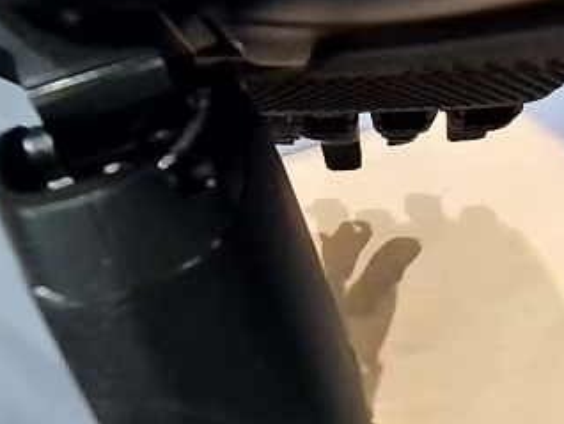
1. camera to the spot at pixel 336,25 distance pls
Around 0.053 m.
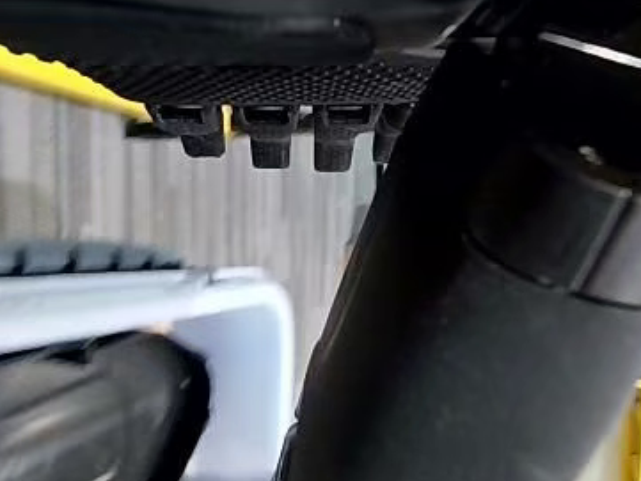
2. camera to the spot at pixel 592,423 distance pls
Around 0.075 m.
